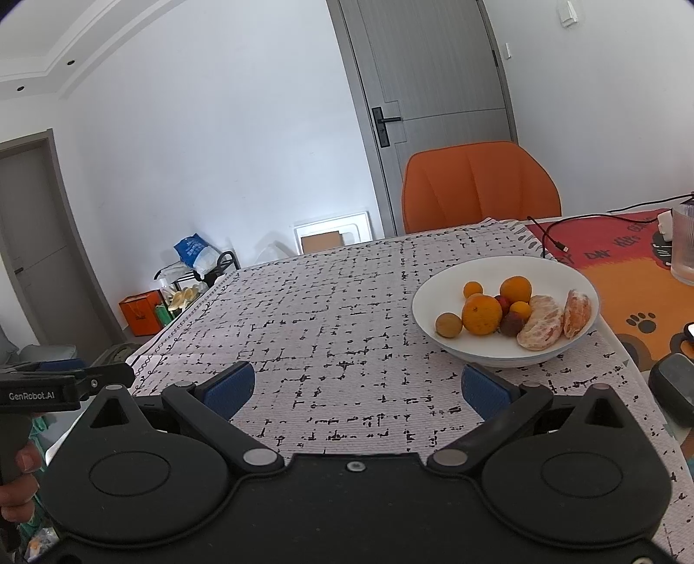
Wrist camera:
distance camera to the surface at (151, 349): 19 inches
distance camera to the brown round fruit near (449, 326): 12 inches
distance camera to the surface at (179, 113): 66 inches
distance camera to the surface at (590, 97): 29 inches
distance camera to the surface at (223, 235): 80 inches
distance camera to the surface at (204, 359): 16 inches
